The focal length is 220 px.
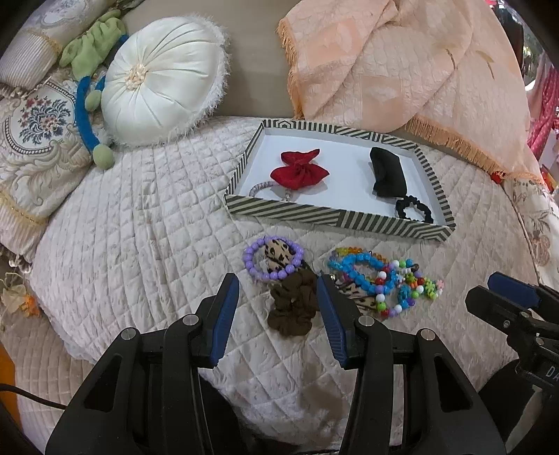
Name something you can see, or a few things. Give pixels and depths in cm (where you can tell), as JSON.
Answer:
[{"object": "white round cushion", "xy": [161, 84], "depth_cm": 34.5}, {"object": "purple bead bracelet", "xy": [272, 262]}, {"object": "pale bracelet", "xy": [259, 188]}, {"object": "black bow", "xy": [387, 172], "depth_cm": 30.3}, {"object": "red bow", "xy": [299, 170], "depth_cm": 31.6}, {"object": "brown scrunchie", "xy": [291, 304], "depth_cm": 18.6}]

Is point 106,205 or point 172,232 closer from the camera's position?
point 172,232

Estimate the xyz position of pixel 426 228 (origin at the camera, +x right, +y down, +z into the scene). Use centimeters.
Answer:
(20.0, -0.2, 23.8)

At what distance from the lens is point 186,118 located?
40.1cm

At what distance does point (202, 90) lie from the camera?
37.8 cm

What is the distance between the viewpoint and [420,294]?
20.9cm

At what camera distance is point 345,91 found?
1.356 ft

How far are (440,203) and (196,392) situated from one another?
377 millimetres

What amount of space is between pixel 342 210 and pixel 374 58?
15.60 inches

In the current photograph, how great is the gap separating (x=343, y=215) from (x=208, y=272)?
0.17m

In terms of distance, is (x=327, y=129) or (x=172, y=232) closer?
(x=172, y=232)

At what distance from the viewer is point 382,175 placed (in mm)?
306

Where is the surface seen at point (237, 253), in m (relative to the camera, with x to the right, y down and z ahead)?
(-0.047, 0.028, 0.253)

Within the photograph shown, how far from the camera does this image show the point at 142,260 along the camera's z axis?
0.810 ft

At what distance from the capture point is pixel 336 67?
355mm

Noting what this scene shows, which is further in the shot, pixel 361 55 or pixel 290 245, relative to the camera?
pixel 361 55

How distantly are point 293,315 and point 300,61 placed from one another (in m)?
0.47

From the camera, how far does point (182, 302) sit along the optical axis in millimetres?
215
